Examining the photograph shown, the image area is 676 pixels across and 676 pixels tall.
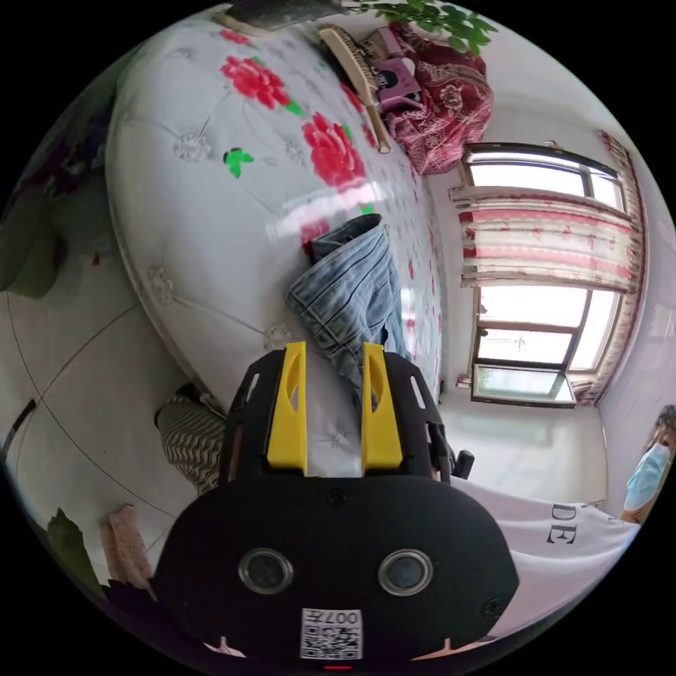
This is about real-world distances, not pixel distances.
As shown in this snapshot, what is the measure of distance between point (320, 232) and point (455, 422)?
8.128 ft

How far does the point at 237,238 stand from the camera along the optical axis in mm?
121

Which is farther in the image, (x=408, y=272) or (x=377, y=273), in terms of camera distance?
(x=408, y=272)

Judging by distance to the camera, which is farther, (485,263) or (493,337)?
(493,337)

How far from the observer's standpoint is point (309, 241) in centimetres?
18.8

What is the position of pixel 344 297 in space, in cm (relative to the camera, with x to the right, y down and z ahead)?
(0.4, -4.1, 17.3)

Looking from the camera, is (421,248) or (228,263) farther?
(421,248)

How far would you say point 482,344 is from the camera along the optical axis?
203.4cm

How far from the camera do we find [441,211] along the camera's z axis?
125.6cm

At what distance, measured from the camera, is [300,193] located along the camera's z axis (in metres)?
0.171

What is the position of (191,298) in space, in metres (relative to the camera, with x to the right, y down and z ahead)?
(-0.098, -0.029, 0.106)

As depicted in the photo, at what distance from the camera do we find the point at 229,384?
136 millimetres

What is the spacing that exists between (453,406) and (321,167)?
2.600m

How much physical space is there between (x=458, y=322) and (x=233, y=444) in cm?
212.5

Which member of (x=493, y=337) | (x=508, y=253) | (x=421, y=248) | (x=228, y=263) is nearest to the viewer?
(x=228, y=263)

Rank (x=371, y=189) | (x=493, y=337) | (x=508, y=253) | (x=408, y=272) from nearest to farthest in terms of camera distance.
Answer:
(x=371, y=189)
(x=408, y=272)
(x=508, y=253)
(x=493, y=337)

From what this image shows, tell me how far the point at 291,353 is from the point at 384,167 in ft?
1.892

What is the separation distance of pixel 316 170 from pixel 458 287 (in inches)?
70.67

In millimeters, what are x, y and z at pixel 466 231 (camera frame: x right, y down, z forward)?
(1009, -896, 1242)

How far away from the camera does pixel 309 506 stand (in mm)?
43

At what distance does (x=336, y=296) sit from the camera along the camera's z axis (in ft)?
0.546

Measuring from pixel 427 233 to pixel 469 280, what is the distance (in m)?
0.737

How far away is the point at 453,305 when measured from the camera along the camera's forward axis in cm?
170.2
